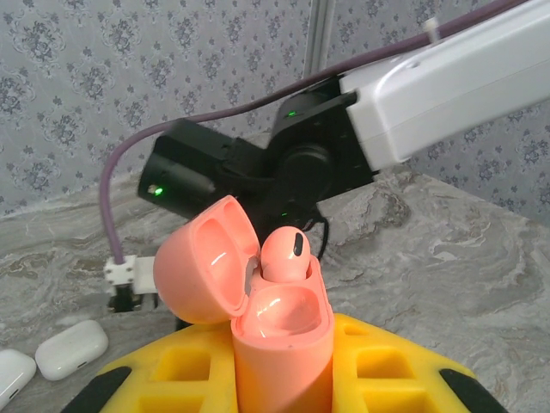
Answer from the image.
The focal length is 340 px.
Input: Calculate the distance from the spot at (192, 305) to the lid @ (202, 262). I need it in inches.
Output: 0.3 in
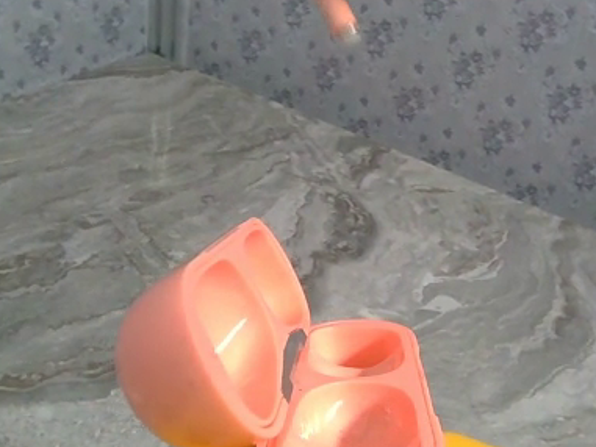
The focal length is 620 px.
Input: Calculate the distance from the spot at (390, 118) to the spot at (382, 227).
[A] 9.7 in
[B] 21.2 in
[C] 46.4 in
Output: [A]
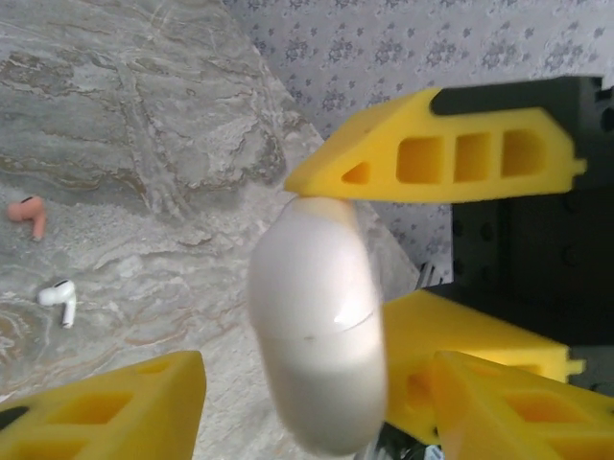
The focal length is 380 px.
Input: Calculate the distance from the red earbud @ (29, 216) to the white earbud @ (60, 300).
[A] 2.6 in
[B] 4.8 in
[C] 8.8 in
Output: [A]
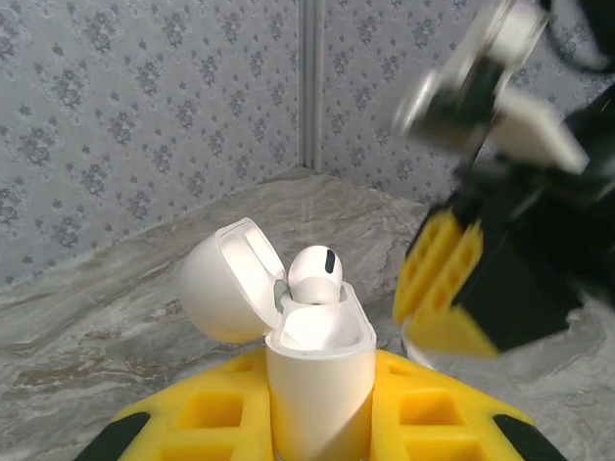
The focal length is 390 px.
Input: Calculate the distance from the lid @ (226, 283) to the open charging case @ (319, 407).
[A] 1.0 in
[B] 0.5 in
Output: [A]
